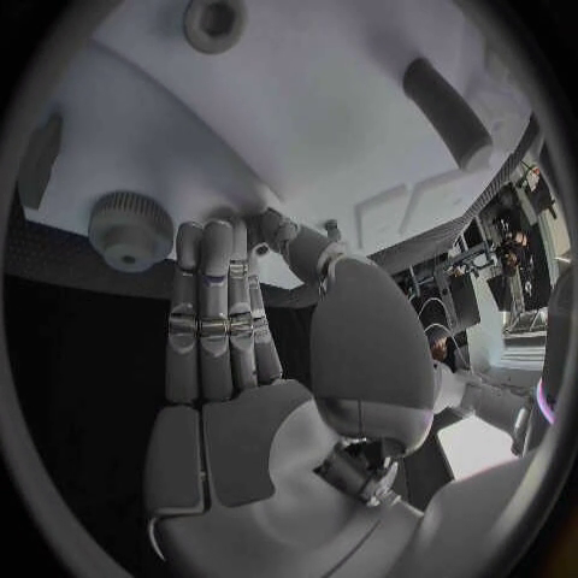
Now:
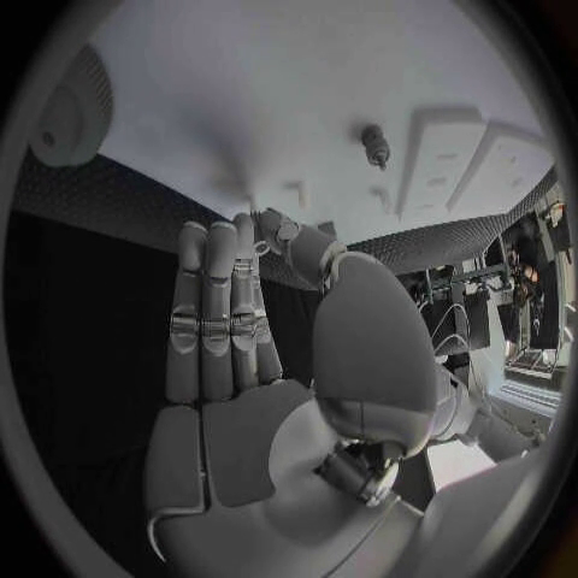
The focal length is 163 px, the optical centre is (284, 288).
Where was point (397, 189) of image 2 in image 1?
[356, 238]
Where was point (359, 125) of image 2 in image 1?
[322, 222]
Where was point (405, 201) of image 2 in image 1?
[362, 244]
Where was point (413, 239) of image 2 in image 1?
[382, 255]
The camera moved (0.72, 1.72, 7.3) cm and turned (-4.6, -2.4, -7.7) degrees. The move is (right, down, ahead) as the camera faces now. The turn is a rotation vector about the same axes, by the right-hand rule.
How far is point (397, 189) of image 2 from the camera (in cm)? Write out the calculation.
Match in image 1: (356, 238)
Lens distortion: too large to triangulate
Depth by eye ≈ 11.5 cm
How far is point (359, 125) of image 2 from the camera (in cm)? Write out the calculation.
Match in image 1: (322, 222)
Lens distortion: too large to triangulate
Depth by eye ≈ 6.9 cm
